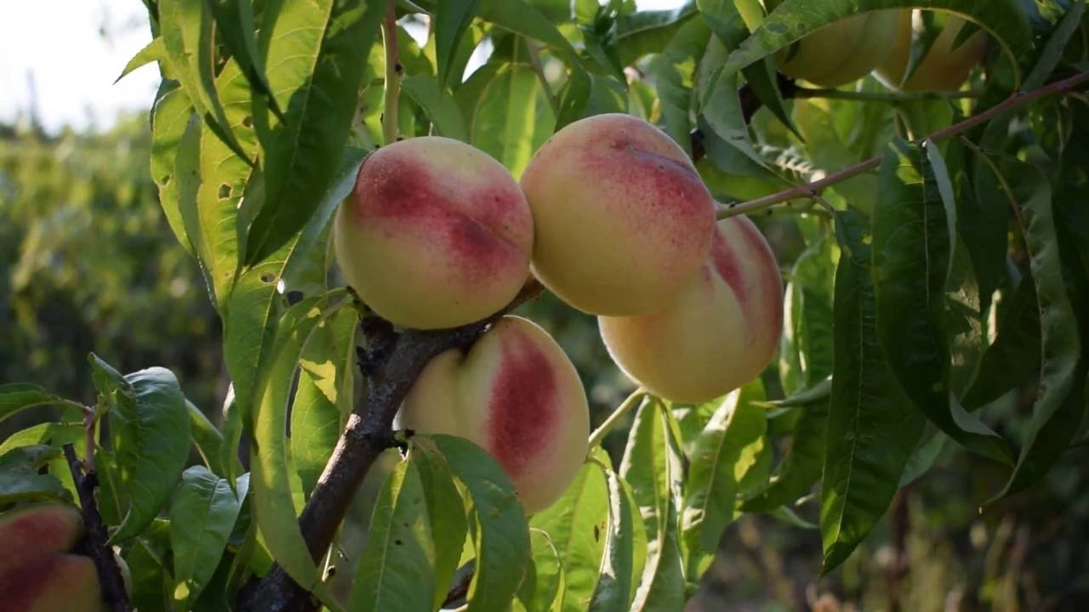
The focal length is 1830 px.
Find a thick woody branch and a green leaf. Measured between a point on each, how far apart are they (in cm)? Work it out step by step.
Thick woody branch: pixel (362, 444), depth ≈ 63.5 cm
Green leaf: pixel (859, 407), depth ≈ 64.6 cm
Difference across the image ≈ 17.5 cm
Depth difference = 64.6 - 63.5 = 1.1 cm
Total distance = sqrt(difference across the image^2 + depth difference^2) = sqrt(17.5^2 + 1.1^2) = 17.5 cm
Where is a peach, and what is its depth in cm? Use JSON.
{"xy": [615, 216], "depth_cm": 62.8}
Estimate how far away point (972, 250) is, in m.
0.676
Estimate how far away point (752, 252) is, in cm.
71.0
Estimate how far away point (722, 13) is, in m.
0.686
